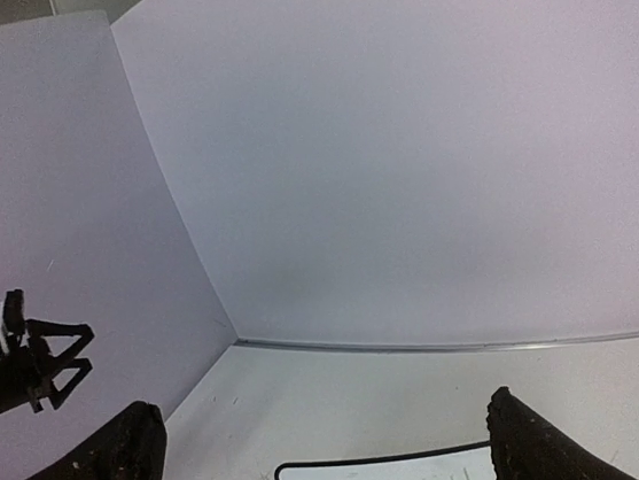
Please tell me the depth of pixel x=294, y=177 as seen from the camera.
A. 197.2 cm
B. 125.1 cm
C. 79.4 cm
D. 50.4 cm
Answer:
C
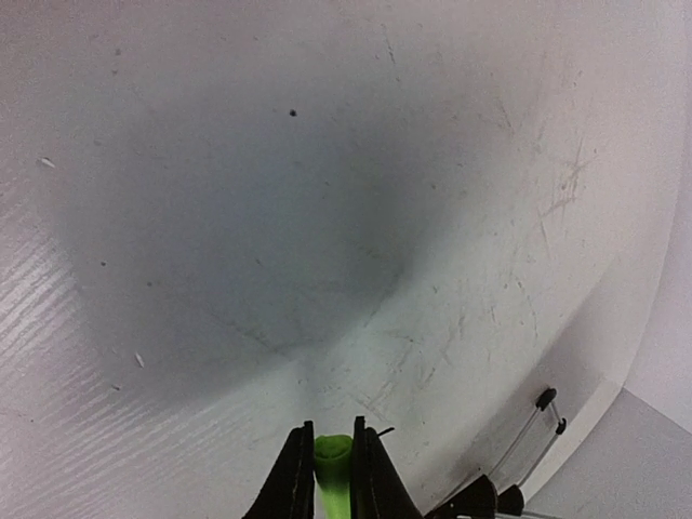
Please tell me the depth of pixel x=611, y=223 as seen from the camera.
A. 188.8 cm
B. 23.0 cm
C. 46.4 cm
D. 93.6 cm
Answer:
B
